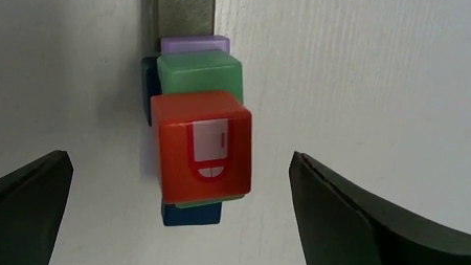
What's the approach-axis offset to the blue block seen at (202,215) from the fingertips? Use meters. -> approx. 0.010 meters
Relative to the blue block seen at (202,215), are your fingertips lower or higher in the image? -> higher
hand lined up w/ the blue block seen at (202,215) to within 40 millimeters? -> no
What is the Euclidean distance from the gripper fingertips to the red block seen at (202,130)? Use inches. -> approx. 1.1 inches
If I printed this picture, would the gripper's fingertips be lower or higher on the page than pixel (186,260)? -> higher
